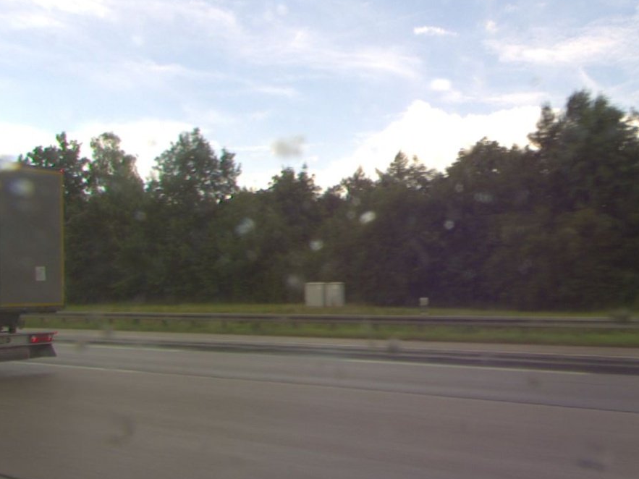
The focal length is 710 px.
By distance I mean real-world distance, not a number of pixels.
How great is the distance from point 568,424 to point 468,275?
99.8ft

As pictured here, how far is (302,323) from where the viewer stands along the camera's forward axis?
2827cm

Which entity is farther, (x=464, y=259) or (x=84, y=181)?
(x=464, y=259)

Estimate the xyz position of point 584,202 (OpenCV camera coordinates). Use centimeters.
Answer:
(1272, -179, 3289)

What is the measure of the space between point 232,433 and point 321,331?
18368 mm

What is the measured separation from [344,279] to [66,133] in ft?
88.2

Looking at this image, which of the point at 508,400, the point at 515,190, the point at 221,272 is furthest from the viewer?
the point at 221,272

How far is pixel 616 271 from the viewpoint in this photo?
98.1ft

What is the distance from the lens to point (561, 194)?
36.8m

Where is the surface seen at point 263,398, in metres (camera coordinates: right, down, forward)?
(-0.79, 2.21, 10.51)

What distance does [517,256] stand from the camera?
109ft

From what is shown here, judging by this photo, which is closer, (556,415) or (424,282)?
(556,415)

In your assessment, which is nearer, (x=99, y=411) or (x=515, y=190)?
(x=99, y=411)

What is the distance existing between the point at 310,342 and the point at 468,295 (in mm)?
17781

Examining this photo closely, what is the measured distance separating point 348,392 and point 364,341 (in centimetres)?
1161

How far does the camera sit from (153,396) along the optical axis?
10867mm

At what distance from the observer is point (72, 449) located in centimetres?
727

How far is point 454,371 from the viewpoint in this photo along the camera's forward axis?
13372 millimetres

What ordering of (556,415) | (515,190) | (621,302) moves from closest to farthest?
(556,415), (621,302), (515,190)

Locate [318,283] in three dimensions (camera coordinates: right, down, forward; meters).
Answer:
(0.01, 2.13, 36.07)

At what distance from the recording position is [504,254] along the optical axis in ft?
112

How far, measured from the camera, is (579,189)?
33.3m

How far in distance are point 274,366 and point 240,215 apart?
31773 millimetres
